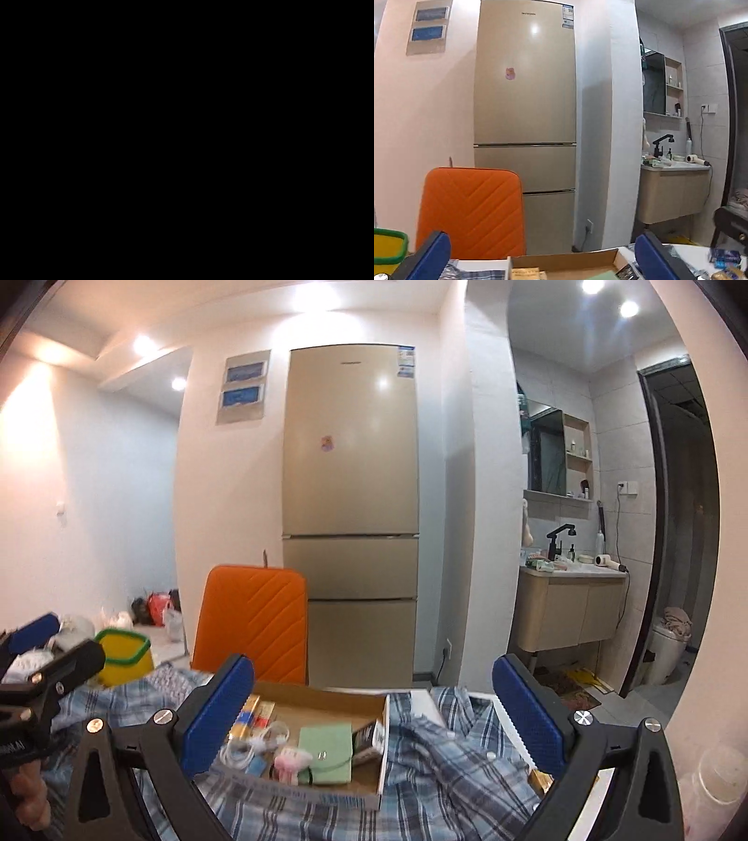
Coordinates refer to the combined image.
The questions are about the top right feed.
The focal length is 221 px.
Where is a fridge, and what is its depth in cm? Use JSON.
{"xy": [524, 108], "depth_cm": 103.7}
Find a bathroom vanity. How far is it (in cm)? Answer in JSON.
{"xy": [671, 190], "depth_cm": 139.8}
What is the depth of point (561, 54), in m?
1.030
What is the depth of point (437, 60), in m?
1.330
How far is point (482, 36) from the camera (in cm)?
92.8
